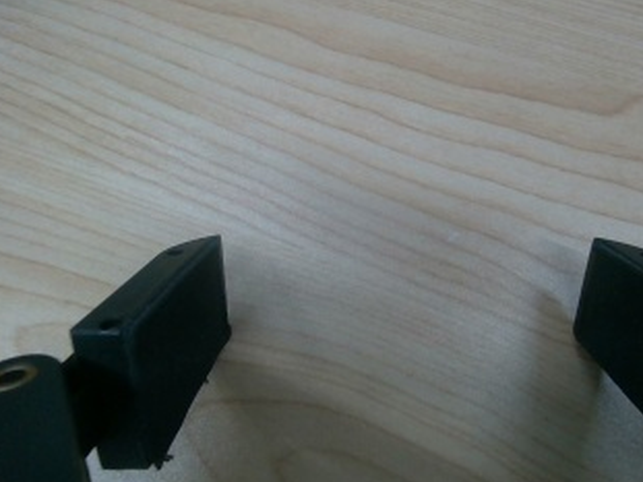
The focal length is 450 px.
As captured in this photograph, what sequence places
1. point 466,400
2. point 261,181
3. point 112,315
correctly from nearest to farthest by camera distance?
point 112,315 → point 466,400 → point 261,181

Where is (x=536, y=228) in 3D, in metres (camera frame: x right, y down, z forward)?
(0.056, -0.003, 0.113)

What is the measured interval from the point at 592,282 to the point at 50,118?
0.152 m

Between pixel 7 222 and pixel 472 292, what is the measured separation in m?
0.124

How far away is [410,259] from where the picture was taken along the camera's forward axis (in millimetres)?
112

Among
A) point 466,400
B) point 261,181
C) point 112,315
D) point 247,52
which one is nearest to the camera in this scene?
point 112,315

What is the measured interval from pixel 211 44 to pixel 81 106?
0.044m

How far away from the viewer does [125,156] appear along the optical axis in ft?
0.435

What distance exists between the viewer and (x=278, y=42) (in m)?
0.147

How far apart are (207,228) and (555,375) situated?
0.092 m

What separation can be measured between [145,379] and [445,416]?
0.209 ft

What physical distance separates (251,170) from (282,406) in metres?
0.063

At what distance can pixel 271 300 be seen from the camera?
0.111 m

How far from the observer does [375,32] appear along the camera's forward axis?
5.75 inches

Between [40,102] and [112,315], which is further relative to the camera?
[40,102]

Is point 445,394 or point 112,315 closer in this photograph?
point 112,315

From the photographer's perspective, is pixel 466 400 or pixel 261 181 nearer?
pixel 466 400

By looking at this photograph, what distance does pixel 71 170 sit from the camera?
13.2 cm

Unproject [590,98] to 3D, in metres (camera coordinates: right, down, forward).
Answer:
(0.080, -0.043, 0.128)

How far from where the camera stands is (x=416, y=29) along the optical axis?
14.5cm

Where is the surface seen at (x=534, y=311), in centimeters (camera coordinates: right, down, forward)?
(5.1, 1.7, 10.4)

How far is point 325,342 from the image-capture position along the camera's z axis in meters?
0.106

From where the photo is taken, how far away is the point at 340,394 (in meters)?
0.101
